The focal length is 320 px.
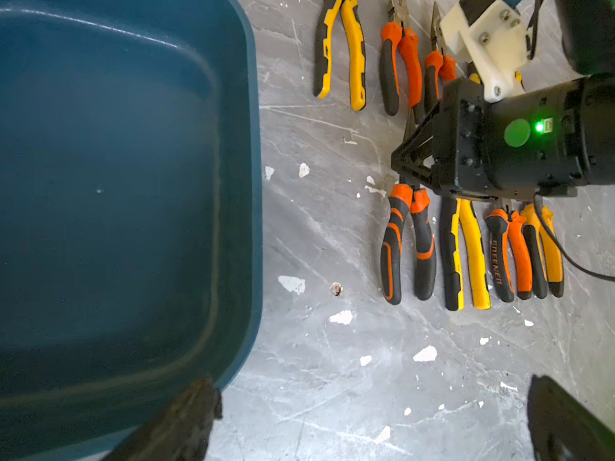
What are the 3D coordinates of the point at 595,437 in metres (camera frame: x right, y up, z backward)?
(0.062, -0.042, -0.061)

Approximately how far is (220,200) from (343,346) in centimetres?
13.9

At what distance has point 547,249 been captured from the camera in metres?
0.349

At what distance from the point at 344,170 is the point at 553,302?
1.008 ft

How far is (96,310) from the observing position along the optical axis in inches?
8.34

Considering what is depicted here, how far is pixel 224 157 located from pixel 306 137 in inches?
2.84

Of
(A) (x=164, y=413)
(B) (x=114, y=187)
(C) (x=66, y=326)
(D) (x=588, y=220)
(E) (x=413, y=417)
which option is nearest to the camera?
(A) (x=164, y=413)

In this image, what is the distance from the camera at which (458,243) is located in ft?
1.031

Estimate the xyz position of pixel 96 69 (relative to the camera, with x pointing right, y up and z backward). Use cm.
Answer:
(-13.5, 10.0, -23.7)

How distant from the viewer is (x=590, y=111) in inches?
4.97

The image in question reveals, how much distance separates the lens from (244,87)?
207 millimetres

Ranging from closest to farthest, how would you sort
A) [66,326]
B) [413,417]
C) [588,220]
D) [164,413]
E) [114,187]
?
[164,413]
[66,326]
[114,187]
[413,417]
[588,220]

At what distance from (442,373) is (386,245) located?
0.125 meters

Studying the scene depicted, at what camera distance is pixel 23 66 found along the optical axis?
0.223 m

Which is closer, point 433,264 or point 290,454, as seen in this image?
point 290,454

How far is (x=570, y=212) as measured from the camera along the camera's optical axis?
40.1 centimetres

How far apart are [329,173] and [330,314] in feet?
0.368

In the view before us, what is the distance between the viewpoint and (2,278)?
202 millimetres

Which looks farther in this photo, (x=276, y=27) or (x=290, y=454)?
(x=276, y=27)

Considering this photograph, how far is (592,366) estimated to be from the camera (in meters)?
0.354

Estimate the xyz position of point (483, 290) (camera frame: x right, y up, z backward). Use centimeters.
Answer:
(17.9, -5.7, -30.0)

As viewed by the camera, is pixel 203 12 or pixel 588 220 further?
pixel 588 220

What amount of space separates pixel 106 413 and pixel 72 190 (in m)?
0.120
